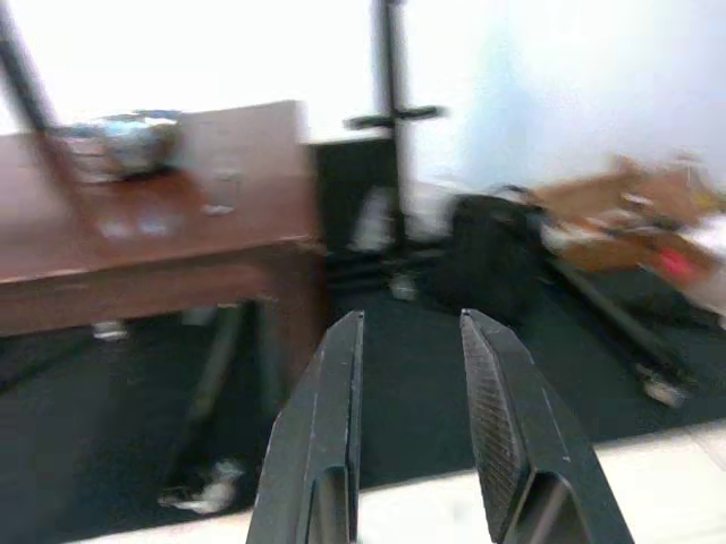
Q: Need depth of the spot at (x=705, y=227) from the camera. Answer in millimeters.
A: That's 1149 mm.
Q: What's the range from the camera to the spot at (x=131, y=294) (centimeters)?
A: It's roughly 44.5 cm from the lens.
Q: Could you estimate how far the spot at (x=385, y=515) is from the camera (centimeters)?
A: Looks like 82.1 cm.
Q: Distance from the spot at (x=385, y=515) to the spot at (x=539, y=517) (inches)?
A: Around 33.7 in.
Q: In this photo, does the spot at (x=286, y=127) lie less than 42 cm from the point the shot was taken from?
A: no
